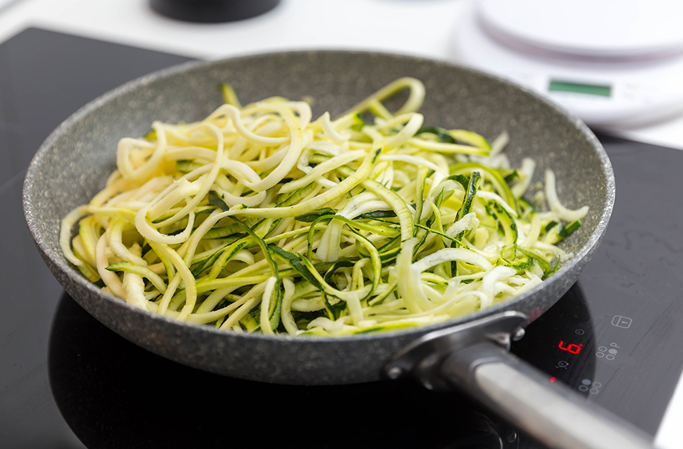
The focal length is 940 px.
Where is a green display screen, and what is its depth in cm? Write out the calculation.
Pixel: (579, 88)
Endpoints: (549, 85), (611, 91)
Size in pixels = √((611 − 549)² + (91 − 85)²) = 62 px
True size ≈ 4.1 cm
Depth = focal length × true size / size in pixels = 940 × 4.1 / 62 = 62.2 cm
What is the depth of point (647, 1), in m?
0.63
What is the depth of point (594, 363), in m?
0.46
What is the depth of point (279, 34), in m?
0.73
